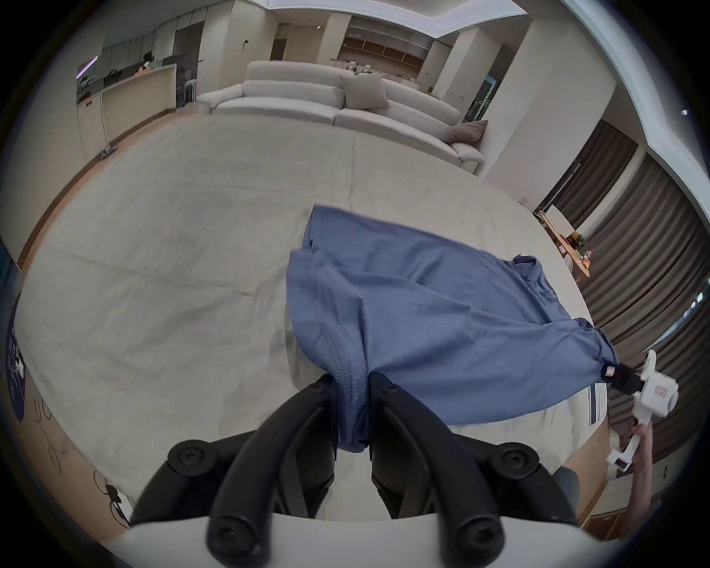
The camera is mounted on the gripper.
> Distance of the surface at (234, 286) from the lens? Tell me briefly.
Roughly 23.3 centimeters.
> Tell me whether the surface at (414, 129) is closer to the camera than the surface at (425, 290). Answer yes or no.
No.
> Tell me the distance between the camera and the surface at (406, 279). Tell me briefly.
Its depth is about 25.2 centimeters.
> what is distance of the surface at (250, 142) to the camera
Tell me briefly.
Somewhere near 45.6 centimeters.
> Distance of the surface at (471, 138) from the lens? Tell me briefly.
The camera is 142.1 centimeters from the surface at (471, 138).
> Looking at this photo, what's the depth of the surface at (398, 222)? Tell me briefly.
I'd say 38.9 centimeters.
